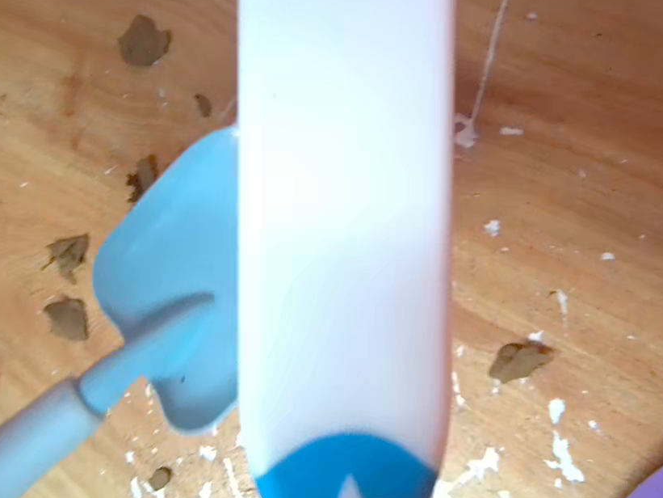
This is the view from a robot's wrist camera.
the blue star handle @ 344,166–the spot at pixel 480,376 distance (inches): 7.8
Euclidean the spot at pixel 310,250–the spot at pixel 182,322 (inches): 4.8
the blue star handle @ 344,166 depth estimate (inches): 2.8
